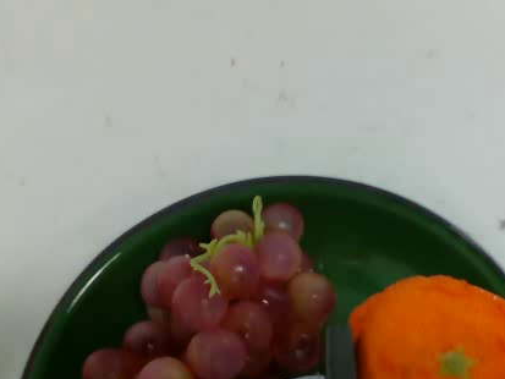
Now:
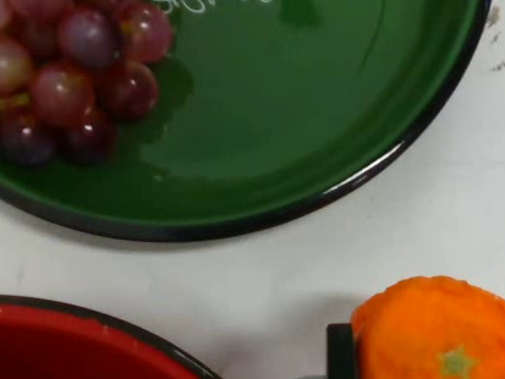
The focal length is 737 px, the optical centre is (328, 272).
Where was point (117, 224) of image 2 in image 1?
out of view
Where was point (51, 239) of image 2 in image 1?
out of view
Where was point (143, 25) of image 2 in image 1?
out of view
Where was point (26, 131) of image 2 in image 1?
out of view
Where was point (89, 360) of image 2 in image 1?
out of view
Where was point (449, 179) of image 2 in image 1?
out of view
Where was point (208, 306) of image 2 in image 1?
out of view
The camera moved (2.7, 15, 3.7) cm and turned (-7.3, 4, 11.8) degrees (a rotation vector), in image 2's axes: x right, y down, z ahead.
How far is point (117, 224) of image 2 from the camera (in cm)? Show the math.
In image 1: out of view, so can't triangulate
Depth ~ 23.9 cm
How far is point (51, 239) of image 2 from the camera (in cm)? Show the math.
In image 1: out of view, so can't triangulate
Depth ~ 27.1 cm
